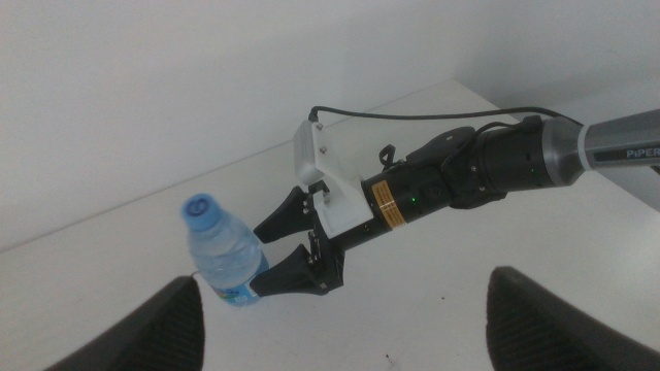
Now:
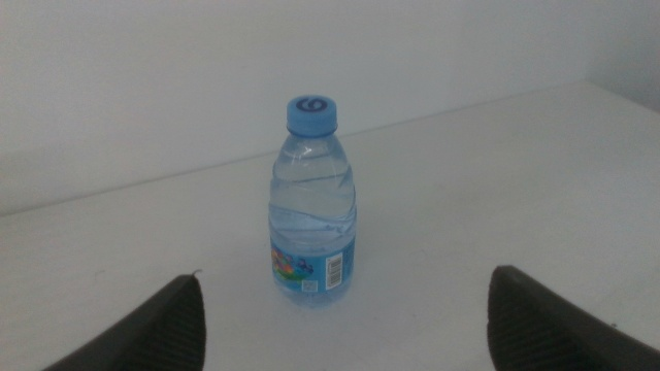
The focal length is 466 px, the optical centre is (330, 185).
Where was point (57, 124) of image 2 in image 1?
[20, 187]
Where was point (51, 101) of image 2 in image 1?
[13, 172]
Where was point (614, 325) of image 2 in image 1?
[446, 293]
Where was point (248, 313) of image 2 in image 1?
hidden
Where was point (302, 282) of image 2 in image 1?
[235, 298]
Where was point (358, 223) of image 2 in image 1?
hidden
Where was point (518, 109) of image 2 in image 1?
[399, 108]
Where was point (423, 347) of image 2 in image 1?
[322, 326]
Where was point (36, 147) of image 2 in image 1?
[5, 206]
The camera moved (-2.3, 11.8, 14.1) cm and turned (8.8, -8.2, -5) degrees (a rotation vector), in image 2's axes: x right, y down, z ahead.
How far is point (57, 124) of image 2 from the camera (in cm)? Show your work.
In image 1: (20, 187)
Lens distortion: small
Corrected for the turn = (20, 187) rotated by (-8.8, 8.2, 5) degrees = (104, 234)
Disparity in y = 234 - 124 = 110 px
Pixels from centre = 234 - 185 = 49 px
Depth = (focal length · move down - pixels from centre · move ahead) / disparity = (466 · 11.8 - 49 · 14.1) / 110 = (5498.8 - 690.9) / 110 = 4807.9 / 110 = 43.7 cm
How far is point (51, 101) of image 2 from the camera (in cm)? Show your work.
In image 1: (13, 172)
Lens distortion: small
Corrected for the turn = (13, 172) rotated by (-8.8, 8.2, 5) degrees = (101, 219)
Disparity in y = 219 - 101 = 118 px
Pixels from centre = 219 - 185 = 34 px
Depth = (focal length · move down - pixels from centre · move ahead) / disparity = (466 · 11.8 - 34 · 14.1) / 118 = (5498.8 - 479.4) / 118 = 5019.4 / 118 = 42.5 cm
